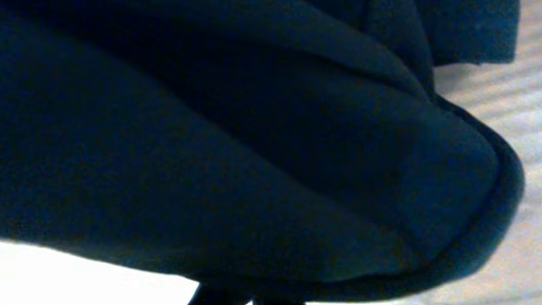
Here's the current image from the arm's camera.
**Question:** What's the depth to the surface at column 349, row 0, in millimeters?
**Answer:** 78 millimeters

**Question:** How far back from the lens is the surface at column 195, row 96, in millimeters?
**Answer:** 75 millimeters

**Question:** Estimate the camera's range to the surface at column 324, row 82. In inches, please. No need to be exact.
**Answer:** 3 inches

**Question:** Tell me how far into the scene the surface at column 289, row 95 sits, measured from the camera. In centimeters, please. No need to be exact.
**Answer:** 8 centimeters

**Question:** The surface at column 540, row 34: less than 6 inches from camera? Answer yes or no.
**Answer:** Yes

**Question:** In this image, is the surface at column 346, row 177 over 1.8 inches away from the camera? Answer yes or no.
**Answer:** Yes

